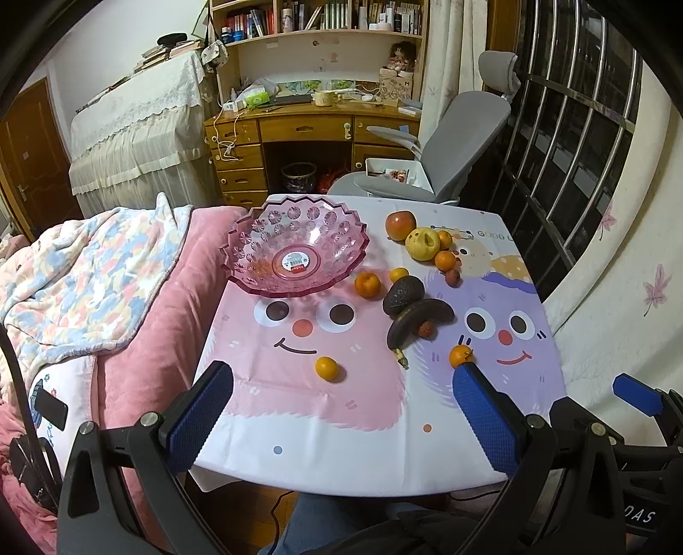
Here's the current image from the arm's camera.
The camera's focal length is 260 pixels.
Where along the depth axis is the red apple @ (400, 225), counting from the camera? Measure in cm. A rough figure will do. 53
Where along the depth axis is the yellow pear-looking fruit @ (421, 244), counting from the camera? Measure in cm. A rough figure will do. 49
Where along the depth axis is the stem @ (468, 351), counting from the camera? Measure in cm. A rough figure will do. 37
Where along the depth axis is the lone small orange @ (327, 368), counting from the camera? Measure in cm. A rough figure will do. 37
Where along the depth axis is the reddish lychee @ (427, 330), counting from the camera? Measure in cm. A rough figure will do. 40
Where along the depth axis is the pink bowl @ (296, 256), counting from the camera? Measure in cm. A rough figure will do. 53
